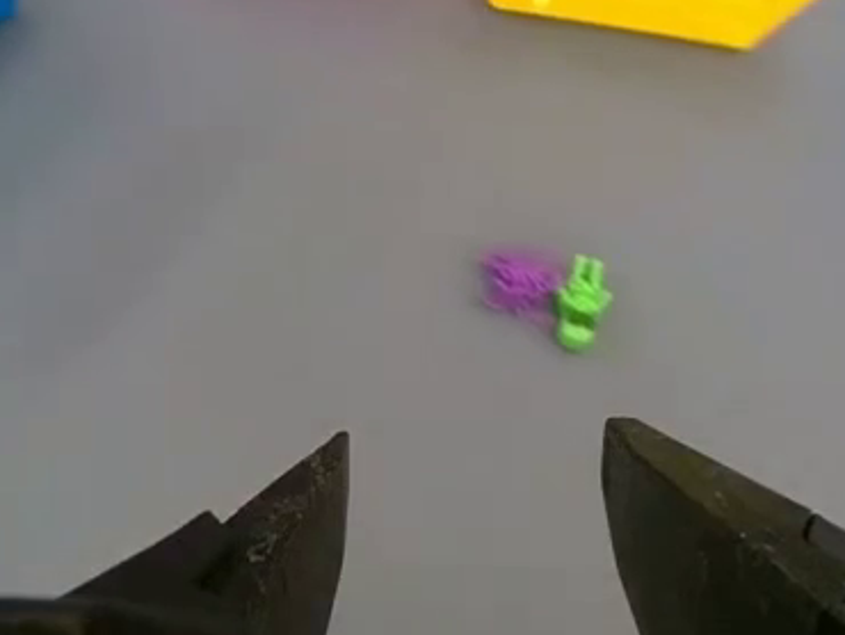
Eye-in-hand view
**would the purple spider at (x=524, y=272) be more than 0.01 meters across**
yes

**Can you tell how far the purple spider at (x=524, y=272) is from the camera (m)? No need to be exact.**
The depth is 0.27 meters.

